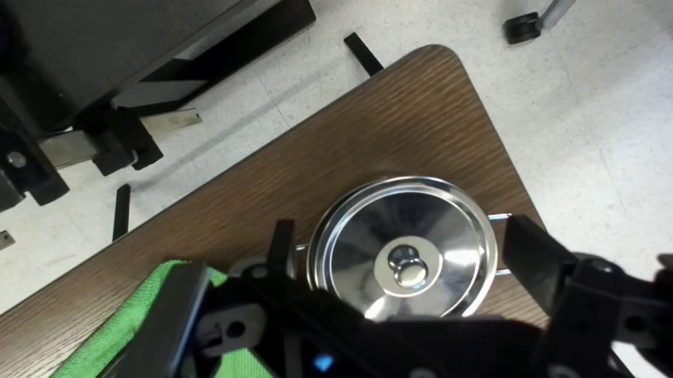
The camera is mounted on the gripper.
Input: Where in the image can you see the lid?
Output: (368,226)
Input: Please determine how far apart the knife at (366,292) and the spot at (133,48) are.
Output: not in the image
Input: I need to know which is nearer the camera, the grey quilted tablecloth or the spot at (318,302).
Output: not in the image
